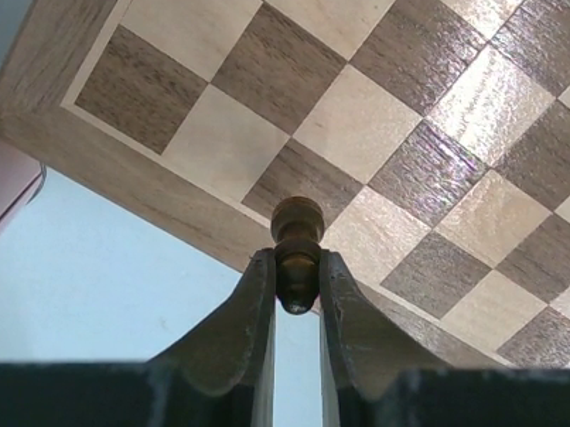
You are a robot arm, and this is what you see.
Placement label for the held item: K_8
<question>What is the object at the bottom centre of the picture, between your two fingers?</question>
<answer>A dark chess piece</answer>
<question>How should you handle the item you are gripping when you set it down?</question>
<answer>Keep a gentle, steady grip and lower it upright before opening your fingers, so it doesn't topple.</answer>
<question>Tell me the distance between the camera and the board at [471, 113]. Report lengths in centimeters. No need to be exact.</question>
<answer>17 cm.</answer>
<question>What depth does the camera see the point at [78, 269] at, in centimeters? No need to be exact.</question>
<answer>23 cm.</answer>
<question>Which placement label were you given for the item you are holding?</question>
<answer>K_8</answer>
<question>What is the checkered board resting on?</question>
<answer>The checkered board is on a pale blue surface.</answer>
